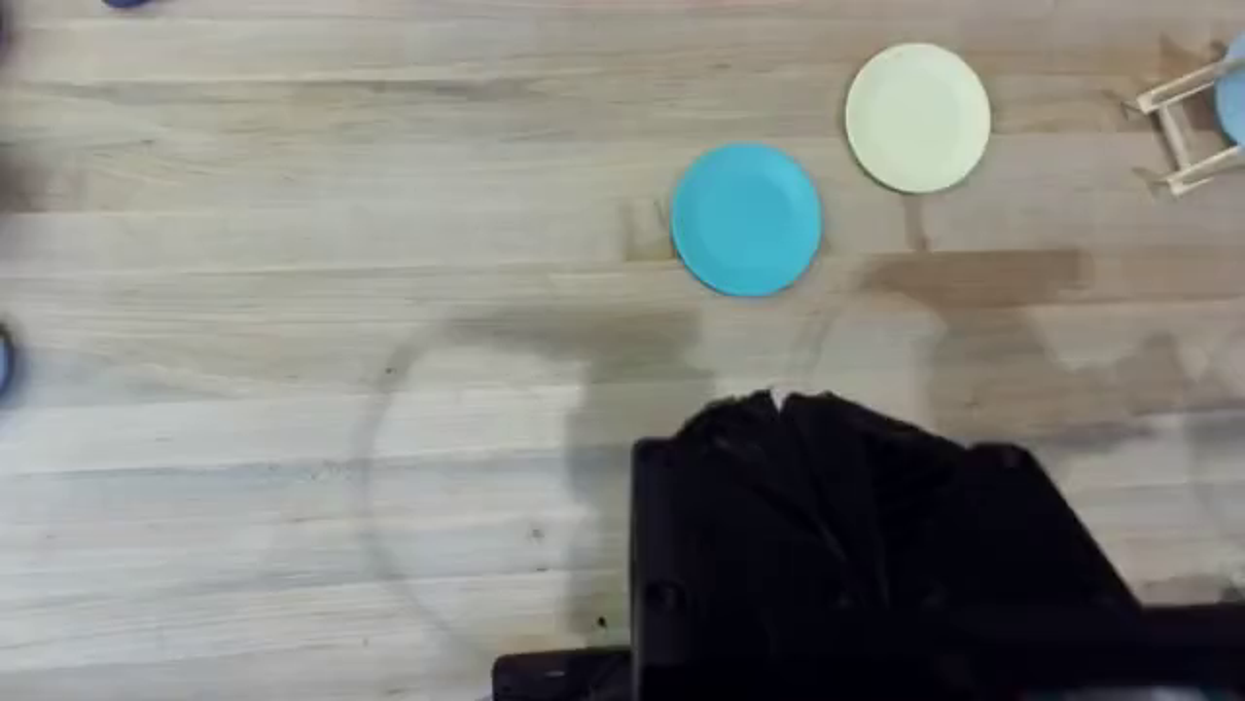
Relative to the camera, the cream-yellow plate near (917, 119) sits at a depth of 548 millimetres.
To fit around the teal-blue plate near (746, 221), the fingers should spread 116 millimetres.
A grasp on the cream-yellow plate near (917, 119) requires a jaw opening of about 117 millimetres.
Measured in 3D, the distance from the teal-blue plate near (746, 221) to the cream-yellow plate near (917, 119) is 157 millimetres.
